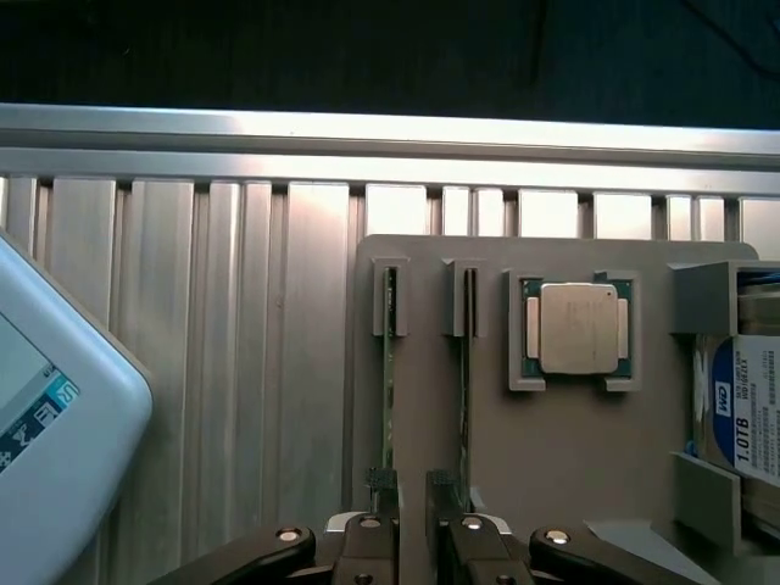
Query: What gripper opening do I need for the square silver processor seen at <578, 313>?
Result: Just about 3.8 centimeters.
Query: Could you estimate how far the square silver processor seen at <578, 313> is from the camera?
Result: I'd say 22.6 centimeters.
